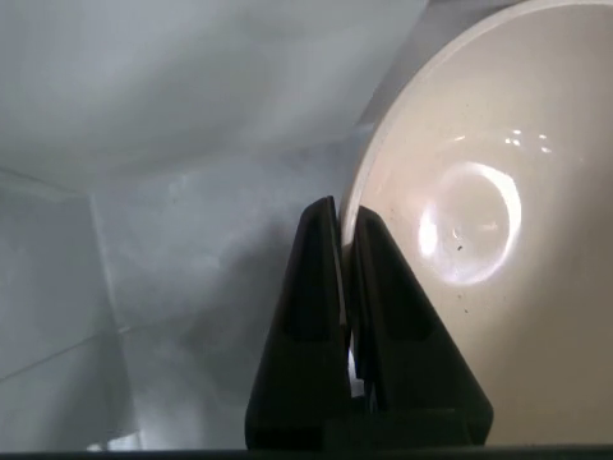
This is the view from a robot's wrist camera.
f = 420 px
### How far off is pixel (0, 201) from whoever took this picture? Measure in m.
0.455

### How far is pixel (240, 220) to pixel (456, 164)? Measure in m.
0.561

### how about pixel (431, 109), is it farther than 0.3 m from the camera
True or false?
false

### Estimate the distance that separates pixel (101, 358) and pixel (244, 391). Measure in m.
0.243

